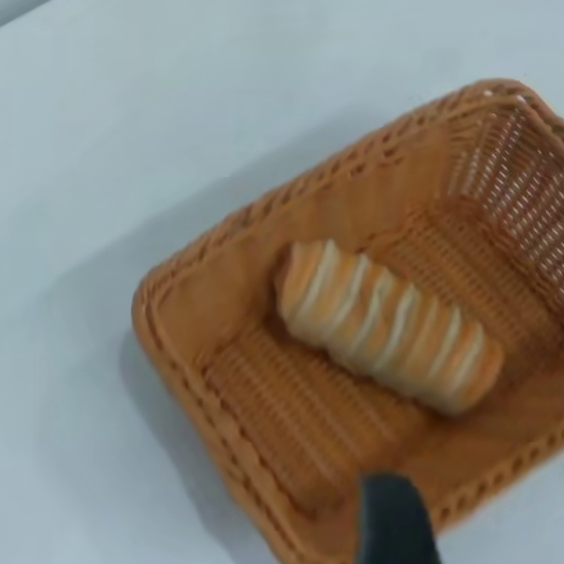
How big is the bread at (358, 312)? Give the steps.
True span ~ 13.4 cm
Edge pixels: (279, 270), (492, 385)
Apparent span = sqrt((492 - 279)**2 + (385 - 270)**2) = 242 px
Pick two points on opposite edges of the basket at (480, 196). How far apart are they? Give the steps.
True span ~ 19.2 cm
Edge pixels: (326, 161), (516, 479)
Apparent span = sqrt((516 - 326)**2 + (479 - 161)**2) = 370 px
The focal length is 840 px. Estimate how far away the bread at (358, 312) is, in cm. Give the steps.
Distance = focal length * true span / apparent span = 840 * 13.4 / 242 = 46.5 cm
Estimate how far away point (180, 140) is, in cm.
55.9
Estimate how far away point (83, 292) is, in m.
0.504
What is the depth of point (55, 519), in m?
0.448
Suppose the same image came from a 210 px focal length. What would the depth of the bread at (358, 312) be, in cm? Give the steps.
Distance = focal length * true span / apparent span = 210 * 13.4 / 242 = 11.6 cm
